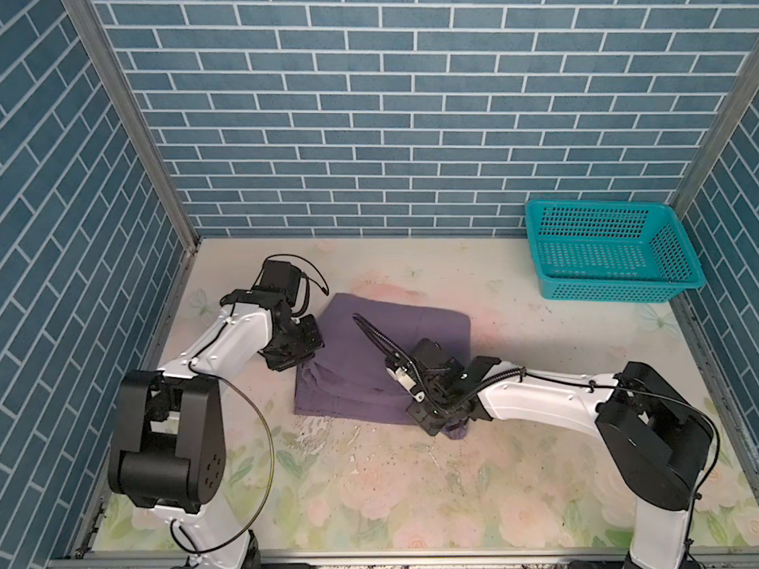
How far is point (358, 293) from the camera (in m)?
1.134
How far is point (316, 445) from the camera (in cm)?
90.0
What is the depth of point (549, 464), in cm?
88.2
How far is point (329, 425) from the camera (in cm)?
92.8
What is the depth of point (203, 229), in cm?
125.3
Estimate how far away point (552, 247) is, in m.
1.224
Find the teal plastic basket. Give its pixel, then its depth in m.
(606, 236), 1.228 m
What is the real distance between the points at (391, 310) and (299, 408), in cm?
32.5
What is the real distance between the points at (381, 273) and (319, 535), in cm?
57.2
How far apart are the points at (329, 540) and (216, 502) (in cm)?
30.3
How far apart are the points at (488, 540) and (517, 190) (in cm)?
74.5
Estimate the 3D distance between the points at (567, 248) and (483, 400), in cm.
69.1
